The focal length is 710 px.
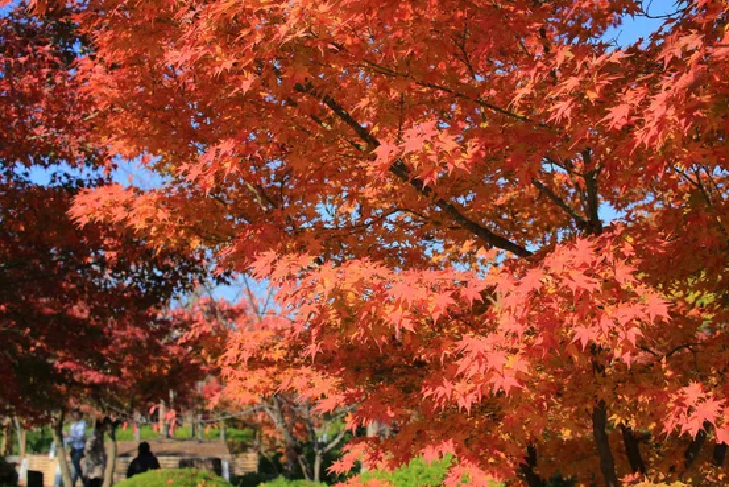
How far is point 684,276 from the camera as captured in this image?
456 centimetres

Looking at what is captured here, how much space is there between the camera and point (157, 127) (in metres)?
5.51

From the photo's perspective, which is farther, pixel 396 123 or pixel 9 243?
pixel 9 243

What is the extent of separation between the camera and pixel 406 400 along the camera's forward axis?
14.3 feet

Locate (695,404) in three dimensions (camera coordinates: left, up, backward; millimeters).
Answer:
(-1747, -849, -3730)

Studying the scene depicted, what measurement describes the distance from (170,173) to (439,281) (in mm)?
4269

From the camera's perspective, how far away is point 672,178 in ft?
16.2

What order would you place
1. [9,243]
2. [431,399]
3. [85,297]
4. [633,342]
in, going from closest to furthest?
1. [633,342]
2. [431,399]
3. [9,243]
4. [85,297]

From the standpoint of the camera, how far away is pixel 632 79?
3.81 metres

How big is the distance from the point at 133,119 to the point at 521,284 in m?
3.79

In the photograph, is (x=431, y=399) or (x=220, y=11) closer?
(x=220, y=11)

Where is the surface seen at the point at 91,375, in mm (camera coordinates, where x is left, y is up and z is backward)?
(5174, -2501, -13521)

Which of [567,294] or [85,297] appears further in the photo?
[85,297]

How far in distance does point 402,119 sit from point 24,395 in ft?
30.8

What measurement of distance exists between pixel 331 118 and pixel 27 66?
13.9 ft

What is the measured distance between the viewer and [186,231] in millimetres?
6280

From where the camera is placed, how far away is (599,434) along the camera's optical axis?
5044 millimetres

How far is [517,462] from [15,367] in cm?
895

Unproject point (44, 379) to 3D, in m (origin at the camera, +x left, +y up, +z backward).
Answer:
(5.06, -2.15, -11.28)

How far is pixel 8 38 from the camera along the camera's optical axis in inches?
296

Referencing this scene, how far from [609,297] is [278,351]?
4212 mm

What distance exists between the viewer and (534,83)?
390 cm

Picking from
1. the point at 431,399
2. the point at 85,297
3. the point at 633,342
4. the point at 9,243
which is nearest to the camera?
the point at 633,342
